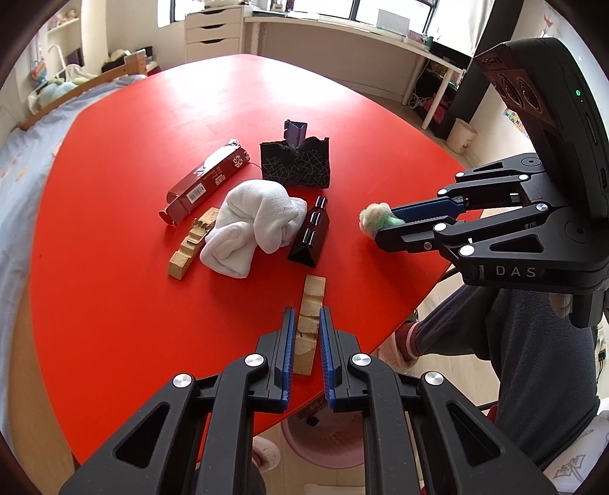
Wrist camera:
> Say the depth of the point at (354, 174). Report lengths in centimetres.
Maybe 20.6 cm.
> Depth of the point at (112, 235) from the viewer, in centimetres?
It's about 13.9 cm away.
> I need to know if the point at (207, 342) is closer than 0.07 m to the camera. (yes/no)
No
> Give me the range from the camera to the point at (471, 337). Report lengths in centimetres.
It's about 27.0 cm away.
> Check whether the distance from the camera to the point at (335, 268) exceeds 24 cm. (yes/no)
No
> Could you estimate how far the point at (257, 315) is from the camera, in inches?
The camera is 5.1 in from the point at (257, 315).
